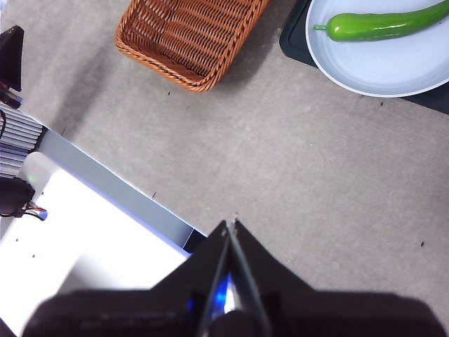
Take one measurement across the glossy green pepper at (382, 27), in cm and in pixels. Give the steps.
Real size ≈ 2.7 cm
Endpoints: (381, 14), (384, 38)
Size in the image = √((384 - 381)² + (38 - 14)²) = 24 px
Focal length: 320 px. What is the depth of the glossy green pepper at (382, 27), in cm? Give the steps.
Distance from the camera = focal length · real size / size in the image = 320 · 2.7 / 24 = 36.0 cm
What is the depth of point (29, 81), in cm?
61.3
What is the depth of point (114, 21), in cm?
55.9
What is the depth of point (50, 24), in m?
0.619
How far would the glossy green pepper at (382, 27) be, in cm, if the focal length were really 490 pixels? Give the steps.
Distance from the camera = focal length · real size / size in the image = 490 · 2.7 / 24 = 55.1 cm
